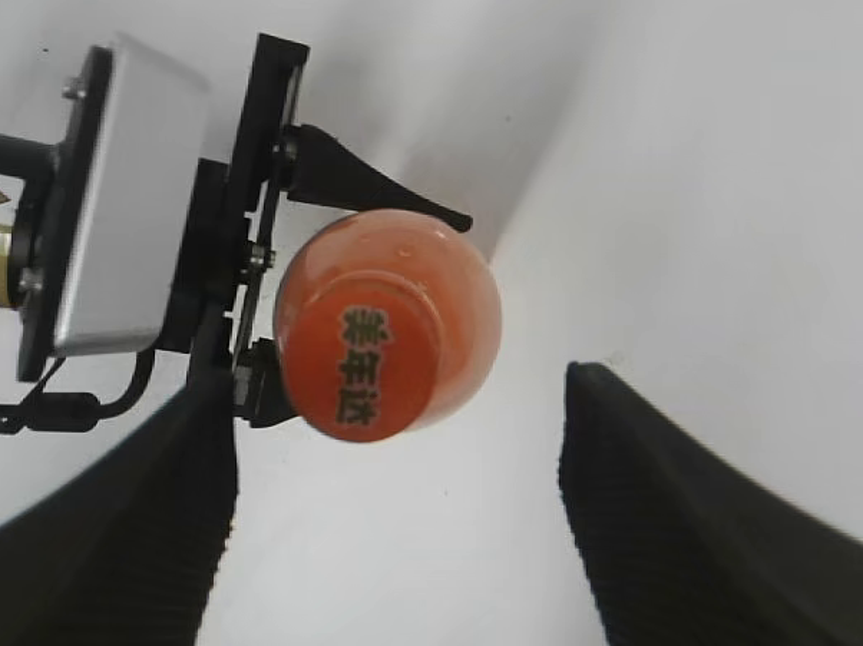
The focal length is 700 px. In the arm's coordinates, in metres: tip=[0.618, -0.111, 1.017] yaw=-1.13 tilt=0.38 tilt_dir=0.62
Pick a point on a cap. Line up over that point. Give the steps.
Cap: at (364, 364)
Going straight down, the gripper lands at: (405, 400)
Error right in the image ≈ -0.008 m
Error up in the image ≈ 0.007 m
Image right, in the arm's axes = (cos(yaw), sin(yaw)) = (cos(-1.13), sin(-1.13)) = (0.427, -0.904)
Image up, in the arm's axes = (-sin(yaw), cos(yaw)) = (0.904, 0.427)
Move = error right * image right + error up * image up = -0.008 * (0.427, -0.904) + 0.007 * (0.904, 0.427) = (0.003, 0.010) m
Target = tip + move = (0.618, -0.111) + (0.003, 0.010) = (0.621, -0.101) m
Length of the move = sqrt(0.003^2 + 0.010^2) = 0.010 m
Lined up before the move (within 0.02 m)? 0.010 < 0.02, so yes
